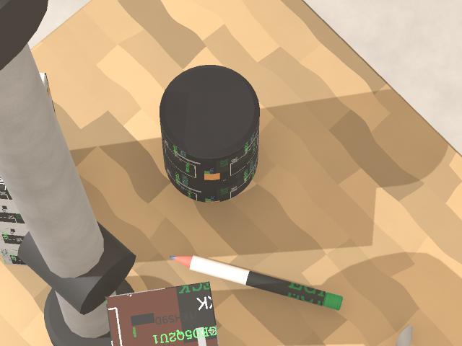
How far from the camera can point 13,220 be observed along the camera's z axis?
4.415 ft

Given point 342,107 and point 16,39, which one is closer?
point 16,39

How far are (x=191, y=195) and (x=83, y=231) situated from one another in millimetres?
301

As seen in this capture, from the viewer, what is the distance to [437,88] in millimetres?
2521

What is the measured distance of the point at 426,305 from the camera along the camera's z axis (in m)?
1.444

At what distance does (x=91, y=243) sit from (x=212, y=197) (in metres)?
0.266

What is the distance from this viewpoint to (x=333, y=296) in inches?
56.48

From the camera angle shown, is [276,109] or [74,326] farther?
[276,109]

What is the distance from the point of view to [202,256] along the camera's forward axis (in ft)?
4.780

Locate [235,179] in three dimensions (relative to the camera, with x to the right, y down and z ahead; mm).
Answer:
(4, 5, 1433)

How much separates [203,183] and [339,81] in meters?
0.157

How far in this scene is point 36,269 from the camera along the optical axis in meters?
1.265

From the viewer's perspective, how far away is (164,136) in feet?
4.562

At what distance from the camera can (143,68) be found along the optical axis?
1.510 meters

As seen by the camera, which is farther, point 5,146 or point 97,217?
point 97,217

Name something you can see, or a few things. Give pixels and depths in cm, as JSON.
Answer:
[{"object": "can", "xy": [210, 132], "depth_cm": 137.4}]

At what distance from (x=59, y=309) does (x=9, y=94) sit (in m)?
0.517

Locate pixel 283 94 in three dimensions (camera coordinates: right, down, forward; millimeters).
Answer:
(42, -63, 1502)
